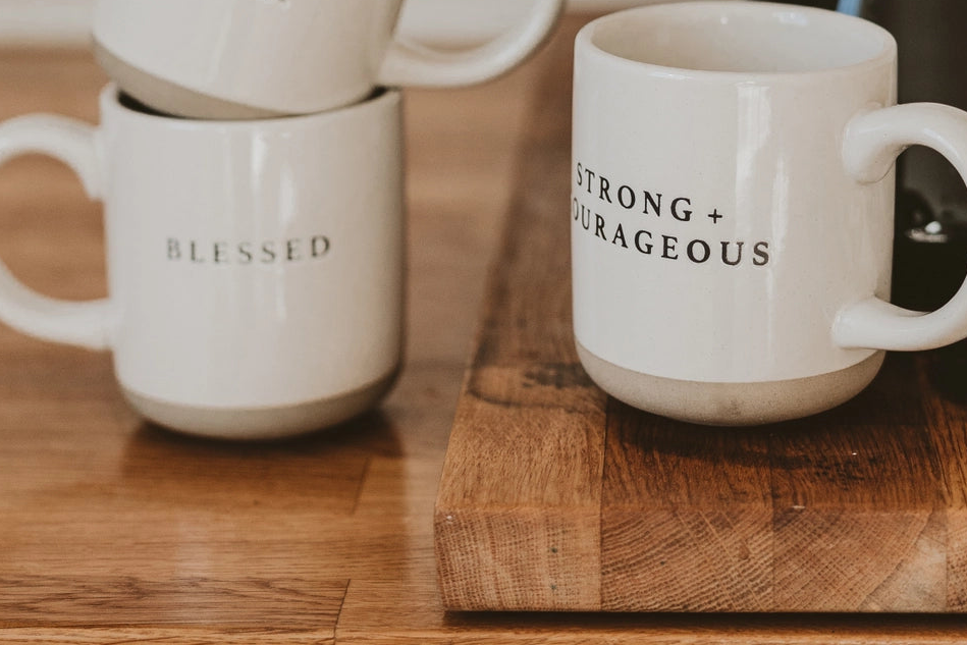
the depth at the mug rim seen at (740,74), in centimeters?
61.1
